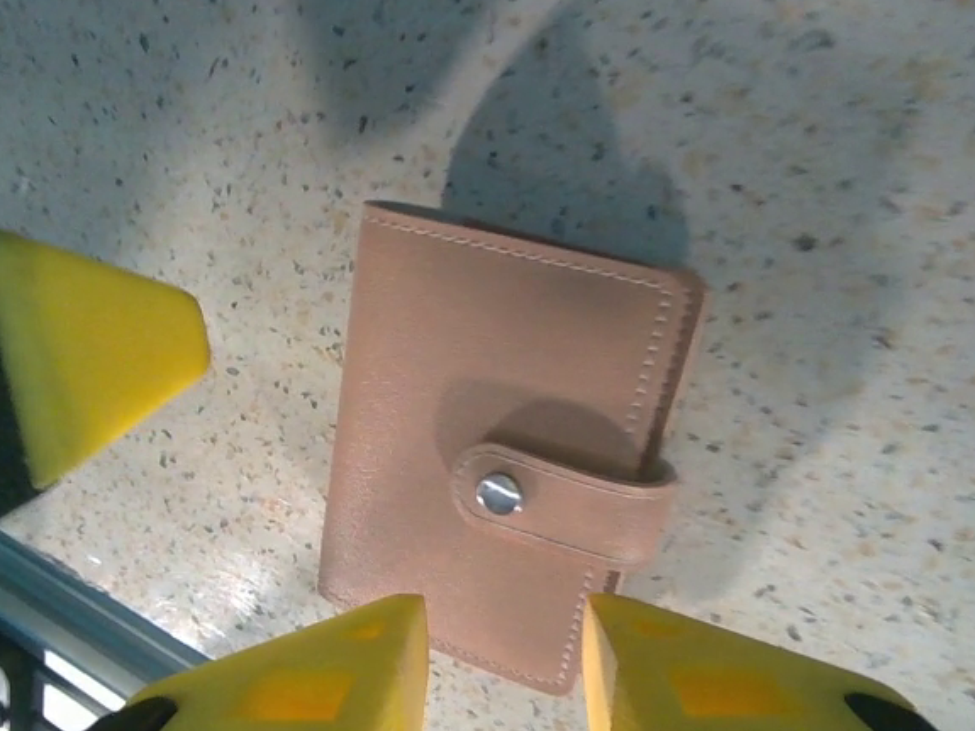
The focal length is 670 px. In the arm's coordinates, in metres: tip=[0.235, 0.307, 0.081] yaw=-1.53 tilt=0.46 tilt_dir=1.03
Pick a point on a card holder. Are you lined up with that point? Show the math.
Card holder: pixel (509, 409)
Going straight down, the gripper lands at: (591, 503)
Offset right in the picture: about -0.017 m
Offset up in the picture: about 0.018 m
Picture right, in the arm's axes = (cos(yaw), sin(yaw)) = (cos(-1.53), sin(-1.53)) = (0.041, -0.999)
Picture up, in the arm's axes = (-sin(yaw), cos(yaw)) = (0.999, 0.041)
Move = offset right * picture right + offset up * picture up = -0.017 * (0.041, -0.999) + 0.018 * (0.999, 0.041) = (0.017, 0.018) m
Target = tip + move = (0.235, 0.307) + (0.017, 0.018) = (0.252, 0.325) m
Length of the move = sqrt(0.017^2 + 0.018^2) = 0.025 m
Lined up (within 0.02 m)? 0.025 >= 0.02, so no
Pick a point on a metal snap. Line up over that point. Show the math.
Metal snap: pixel (497, 496)
Going straight down, the gripper lands at: (591, 503)
Offset right in the picture: about -0.019 m
Offset up in the picture: about 0.000 m
Picture right, in the arm's axes = (cos(yaw), sin(yaw)) = (cos(-1.53), sin(-1.53)) = (0.041, -0.999)
Picture up, in the arm's axes = (-sin(yaw), cos(yaw)) = (0.999, 0.041)
Move = offset right * picture right + offset up * picture up = -0.019 * (0.041, -0.999) + 0.000 * (0.999, 0.041) = (-0.001, 0.019) m
Target = tip + move = (0.235, 0.307) + (-0.001, 0.019) = (0.234, 0.326) m
Length of the move = sqrt((-0.001)^2 + 0.019^2) = 0.019 m
Already lined up (within 0.02 m)? 0.019 < 0.02, so yes
